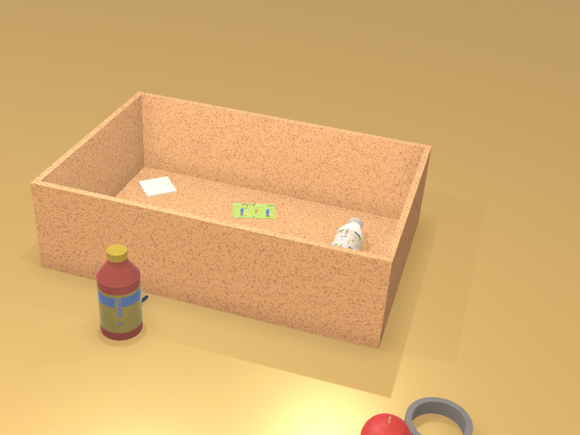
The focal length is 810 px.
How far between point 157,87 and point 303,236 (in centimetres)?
75.7

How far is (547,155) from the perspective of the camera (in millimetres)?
1884

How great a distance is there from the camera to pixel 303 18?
260.4cm

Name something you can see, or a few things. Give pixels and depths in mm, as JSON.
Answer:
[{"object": "card", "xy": [253, 210], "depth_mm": 1598}, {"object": "bottle", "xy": [119, 296], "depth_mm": 1215}, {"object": "tile", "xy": [157, 186], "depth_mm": 1648}]

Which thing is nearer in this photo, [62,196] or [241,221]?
[62,196]

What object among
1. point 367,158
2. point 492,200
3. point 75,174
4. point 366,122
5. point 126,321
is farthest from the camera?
point 366,122

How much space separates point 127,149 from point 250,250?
490 mm

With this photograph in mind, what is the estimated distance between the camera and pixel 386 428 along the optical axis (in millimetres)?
1058

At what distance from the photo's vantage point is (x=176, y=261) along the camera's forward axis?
1310 mm

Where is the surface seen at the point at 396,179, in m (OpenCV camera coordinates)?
(0.205, -0.074, 1.561)

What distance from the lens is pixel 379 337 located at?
4.158 feet

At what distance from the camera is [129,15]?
2.531m

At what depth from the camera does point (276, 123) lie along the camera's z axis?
1575 mm

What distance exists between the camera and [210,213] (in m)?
1.582

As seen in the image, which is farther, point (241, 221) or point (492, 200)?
point (492, 200)

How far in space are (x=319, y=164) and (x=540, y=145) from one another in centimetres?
63.5

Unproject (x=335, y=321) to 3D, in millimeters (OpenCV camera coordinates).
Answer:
(72, 164, 1277)

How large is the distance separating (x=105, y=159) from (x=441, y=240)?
0.660m
